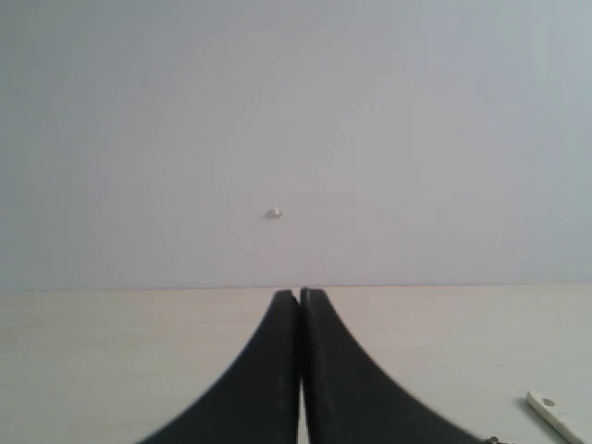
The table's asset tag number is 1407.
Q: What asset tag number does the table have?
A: The table's asset tag number is 1407.
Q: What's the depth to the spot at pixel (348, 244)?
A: 736 mm.
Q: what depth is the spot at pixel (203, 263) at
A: 692 mm.
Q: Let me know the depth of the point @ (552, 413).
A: 484 mm.
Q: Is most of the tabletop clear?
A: Yes, it's mostly empty.
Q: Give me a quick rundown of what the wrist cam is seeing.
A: A mostly empty pale tabletop runs back to a plain light grey wall or panel. Dark gripper fingers poke in at the bottom centre, and a small whitish object is cut off near the lower right corner. There's also a little pale bump or mark on the wall.
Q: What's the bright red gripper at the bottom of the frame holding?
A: The gripper is black, not red, and no held object is visible.
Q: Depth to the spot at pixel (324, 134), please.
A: 669 mm.
